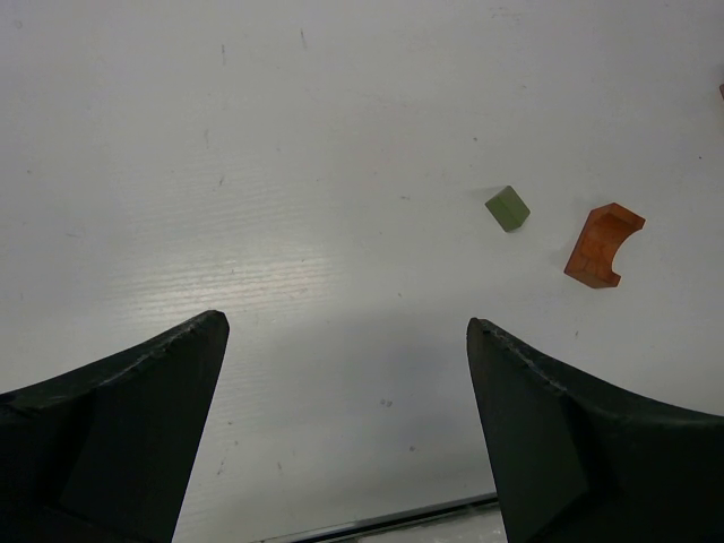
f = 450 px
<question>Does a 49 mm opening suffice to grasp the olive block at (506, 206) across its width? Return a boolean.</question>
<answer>True</answer>
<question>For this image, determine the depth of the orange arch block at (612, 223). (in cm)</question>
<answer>35 cm.</answer>
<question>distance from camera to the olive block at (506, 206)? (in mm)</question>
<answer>354 mm.</answer>
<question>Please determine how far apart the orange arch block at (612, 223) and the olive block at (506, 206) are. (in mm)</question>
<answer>85 mm.</answer>
